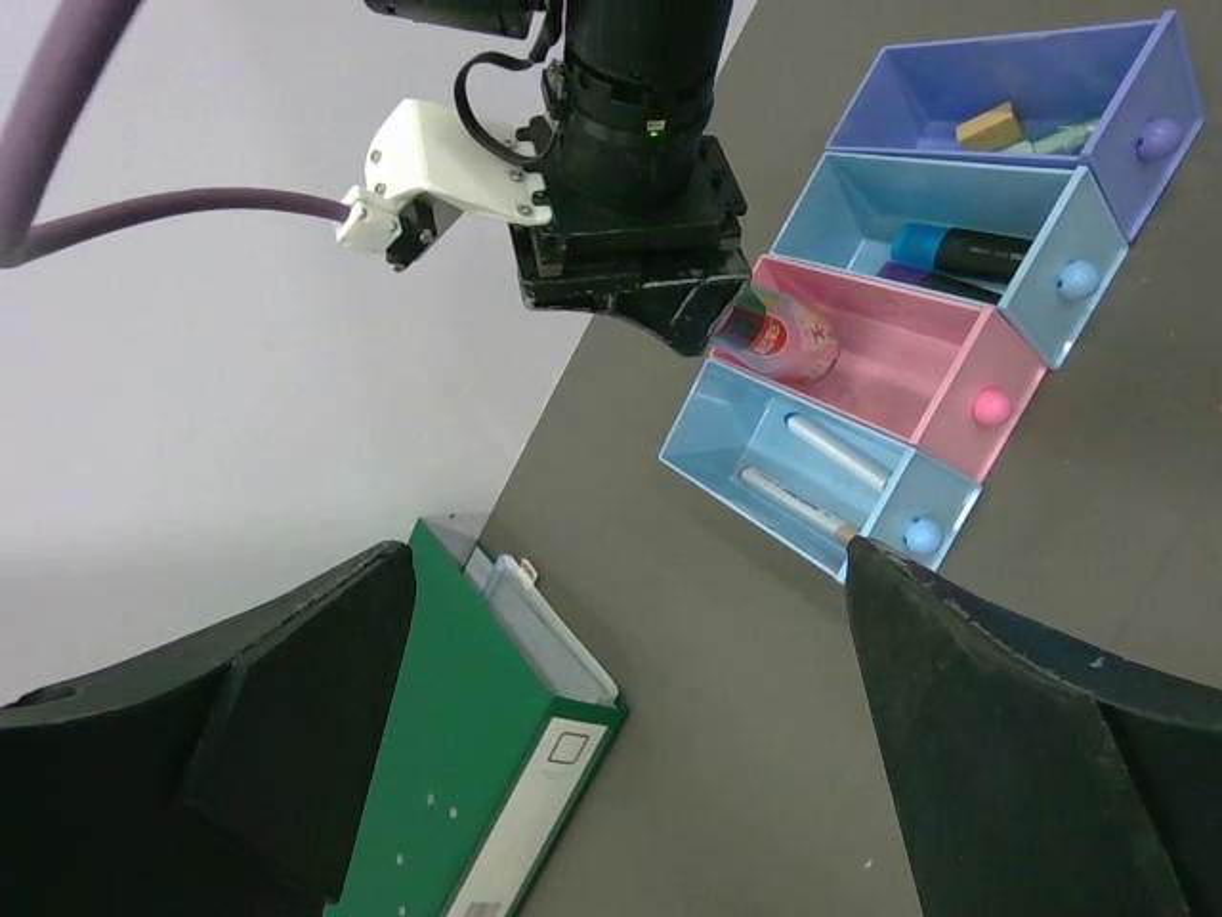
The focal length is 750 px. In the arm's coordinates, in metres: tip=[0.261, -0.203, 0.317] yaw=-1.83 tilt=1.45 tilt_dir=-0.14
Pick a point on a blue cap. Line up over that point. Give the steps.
Blue cap: pixel (919, 243)
Going straight down, the gripper lands at: (1106, 742)
Gap right in the picture: about -0.008 m
Gap up in the picture: about 0.289 m
Picture right, in the arm's axes = (cos(yaw), sin(yaw)) = (cos(-1.83), sin(-1.83)) = (-0.256, -0.967)
Picture up, in the arm's axes = (-sin(yaw), cos(yaw)) = (0.967, -0.256)
Move = gap right * picture right + gap up * picture up = -0.008 * (-0.256, -0.967) + 0.289 * (0.967, -0.256) = (0.282, -0.066) m
New position = tip + move = (0.261, -0.203) + (0.282, -0.066) = (0.543, -0.269) m
Distance to move = sqrt(0.282^2 + (-0.066)^2) = 0.290 m
Lined up before moving (within 0.02 m)? 0.290 >= 0.02, so no
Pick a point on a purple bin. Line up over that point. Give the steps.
Purple bin: pixel (1127, 96)
Going straight down, the gripper lands at: (1106, 742)
Gap right in the picture: about 0.111 m
Gap up in the picture: about 0.255 m
Picture right, in the arm's axes = (cos(yaw), sin(yaw)) = (cos(-1.83), sin(-1.83)) = (-0.256, -0.967)
Picture up, in the arm's axes = (-sin(yaw), cos(yaw)) = (0.967, -0.256)
Move = gap right * picture right + gap up * picture up = 0.111 * (-0.256, -0.967) + 0.255 * (0.967, -0.256) = (0.218, -0.173) m
New position = tip + move = (0.261, -0.203) + (0.218, -0.173) = (0.479, -0.376) m
Distance to move = sqrt(0.218^2 + (-0.173)^2) = 0.278 m
Lined up before moving (within 0.02 m)? 0.278 >= 0.02, so no
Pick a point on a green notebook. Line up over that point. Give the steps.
Green notebook: pixel (506, 715)
Going straight down, the gripper lands at: (1106, 742)
Gap right in the picture: about -0.338 m
Gap up in the picture: about 0.049 m
Picture right, in the arm's axes = (cos(yaw), sin(yaw)) = (cos(-1.83), sin(-1.83)) = (-0.256, -0.967)
Picture up, in the arm's axes = (-sin(yaw), cos(yaw)) = (0.967, -0.256)
Move = gap right * picture right + gap up * picture up = -0.338 * (-0.256, -0.967) + 0.049 * (0.967, -0.256) = (0.134, 0.314) m
New position = tip + move = (0.261, -0.203) + (0.134, 0.314) = (0.395, 0.111) m
Distance to move = sqrt(0.134^2 + 0.314^2) = 0.341 m
Lined up before moving (within 0.02 m)? 0.341 >= 0.02, so no
